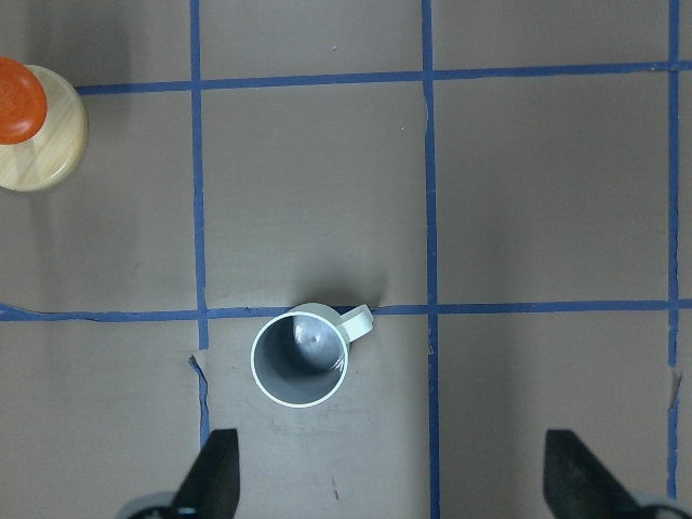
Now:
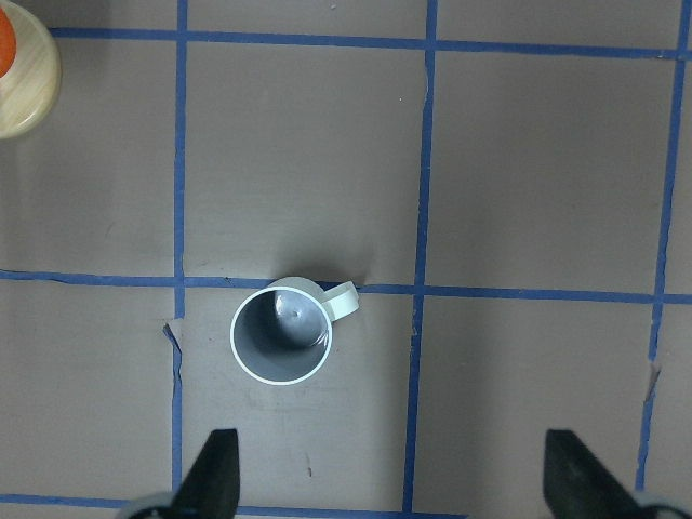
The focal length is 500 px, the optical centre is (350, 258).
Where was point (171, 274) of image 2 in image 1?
[194, 307]
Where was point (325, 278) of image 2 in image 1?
[342, 303]
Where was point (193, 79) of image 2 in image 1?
[207, 123]
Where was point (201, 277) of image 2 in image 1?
[223, 308]
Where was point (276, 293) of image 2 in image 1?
[294, 319]
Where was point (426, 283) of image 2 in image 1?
[439, 302]
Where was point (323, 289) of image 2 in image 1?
[339, 313]
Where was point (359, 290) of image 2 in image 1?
[374, 312]
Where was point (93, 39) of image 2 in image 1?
[115, 94]
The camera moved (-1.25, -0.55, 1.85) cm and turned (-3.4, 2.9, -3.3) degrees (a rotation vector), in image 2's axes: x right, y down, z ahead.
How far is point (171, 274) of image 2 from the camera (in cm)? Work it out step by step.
Match in image 1: (194, 307)
Lens distortion: small
Corrected for the turn = (194, 307) rotated by (3.4, -2.9, 3.3) degrees = (165, 268)
Shift in x = 165 - 171 = -6 px, too small to triangulate
Depth by eye ≈ 50.2 cm
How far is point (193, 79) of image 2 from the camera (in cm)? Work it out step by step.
Match in image 1: (207, 123)
Lens distortion: small
Corrected for the turn = (207, 123) rotated by (3.4, -2.9, 3.3) degrees = (185, 79)
Shift in x = 185 - 193 = -8 px, too small to triangulate
Depth by eye ≈ 48.5 cm
